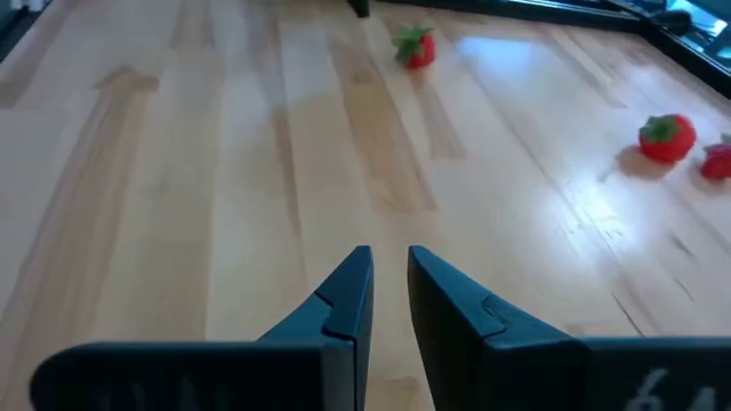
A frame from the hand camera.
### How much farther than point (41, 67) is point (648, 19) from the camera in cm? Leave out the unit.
28.0

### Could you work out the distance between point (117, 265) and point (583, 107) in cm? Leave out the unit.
40.1

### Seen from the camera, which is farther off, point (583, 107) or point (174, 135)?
point (583, 107)

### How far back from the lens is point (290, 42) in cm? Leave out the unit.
34.2

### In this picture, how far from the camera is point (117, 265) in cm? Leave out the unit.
17.1

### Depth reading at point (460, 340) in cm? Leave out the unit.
6.9

